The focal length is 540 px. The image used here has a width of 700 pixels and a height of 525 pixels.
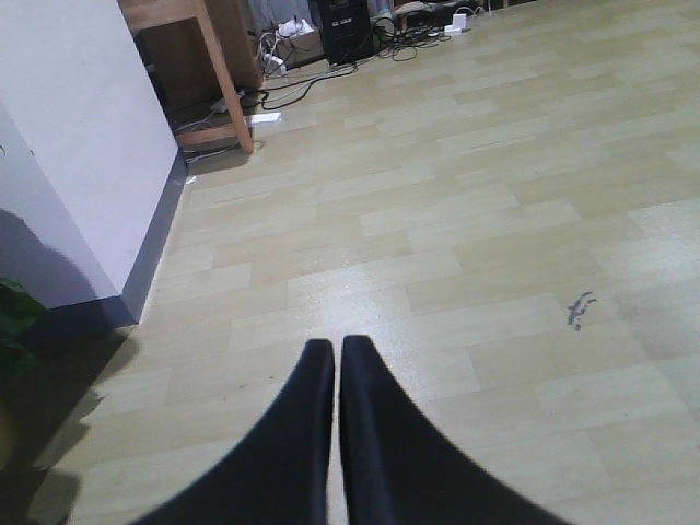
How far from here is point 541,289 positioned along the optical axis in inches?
52.41

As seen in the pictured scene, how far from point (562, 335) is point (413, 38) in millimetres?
2237

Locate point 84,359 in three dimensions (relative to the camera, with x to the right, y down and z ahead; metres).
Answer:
(-0.664, 0.316, 1.435)

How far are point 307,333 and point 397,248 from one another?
0.383 metres

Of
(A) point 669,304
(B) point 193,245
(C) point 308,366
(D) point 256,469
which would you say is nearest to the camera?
(D) point 256,469

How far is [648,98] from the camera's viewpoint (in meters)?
1.987

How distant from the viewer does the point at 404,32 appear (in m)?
3.151

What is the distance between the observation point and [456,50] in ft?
9.041

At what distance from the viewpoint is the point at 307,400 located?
89 millimetres

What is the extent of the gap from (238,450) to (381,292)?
136.2 cm

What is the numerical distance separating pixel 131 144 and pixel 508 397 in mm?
1338

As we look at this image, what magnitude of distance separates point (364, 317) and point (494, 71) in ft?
5.197

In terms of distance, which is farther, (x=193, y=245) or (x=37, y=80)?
(x=193, y=245)

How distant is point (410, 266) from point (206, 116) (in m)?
1.614

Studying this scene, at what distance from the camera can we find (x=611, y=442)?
997 millimetres

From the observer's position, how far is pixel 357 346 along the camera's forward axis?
13.1 cm

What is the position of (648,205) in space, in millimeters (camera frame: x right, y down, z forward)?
(857, -94, 1510)

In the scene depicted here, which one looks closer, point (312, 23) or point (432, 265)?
point (432, 265)

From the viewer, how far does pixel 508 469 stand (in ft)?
3.257

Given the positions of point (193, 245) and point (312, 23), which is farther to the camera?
point (312, 23)

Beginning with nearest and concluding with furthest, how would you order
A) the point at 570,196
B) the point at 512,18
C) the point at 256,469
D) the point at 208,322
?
the point at 256,469 → the point at 208,322 → the point at 570,196 → the point at 512,18

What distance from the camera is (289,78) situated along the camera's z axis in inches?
114.57

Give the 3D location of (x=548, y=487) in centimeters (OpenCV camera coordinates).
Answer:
(36.8, 43.3, 95.4)
